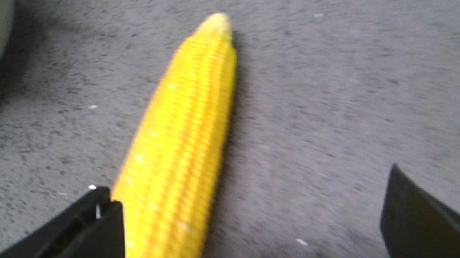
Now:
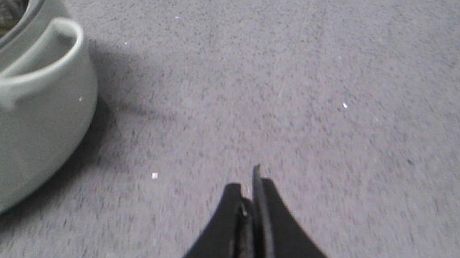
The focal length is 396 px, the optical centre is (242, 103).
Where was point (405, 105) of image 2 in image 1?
[388, 13]
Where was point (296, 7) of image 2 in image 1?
out of view
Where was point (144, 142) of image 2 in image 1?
[79, 66]
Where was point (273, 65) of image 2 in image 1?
out of view
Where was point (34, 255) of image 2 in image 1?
out of view
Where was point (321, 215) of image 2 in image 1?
[290, 144]
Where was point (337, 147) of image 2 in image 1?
[309, 66]
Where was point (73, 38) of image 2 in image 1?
out of view
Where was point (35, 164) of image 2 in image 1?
out of view
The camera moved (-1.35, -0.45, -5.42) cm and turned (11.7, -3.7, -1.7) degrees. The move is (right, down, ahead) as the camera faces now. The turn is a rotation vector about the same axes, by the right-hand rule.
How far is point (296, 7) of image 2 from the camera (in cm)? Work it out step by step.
Match in image 1: out of view, so can't triangulate
Depth ≈ 51.3 cm
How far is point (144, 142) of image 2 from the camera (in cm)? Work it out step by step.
Match in image 1: (79, 66)
Lens distortion: small
Corrected for the turn = (79, 66) rotated by (-11.7, 3.7, 1.7) degrees = (108, 143)
Parallax in x = 108 - 144 = -36 px
Pixels from centre = 108 - 242 = -134 px
Depth = (focal length × move right - pixels from centre × move ahead) / parallax = (396 × (-1.35) - (-134) × (-5.42)) / (-36) = (-534.6 - 726.28) / (-36) = -1260.88 / (-36) = 35.0 cm
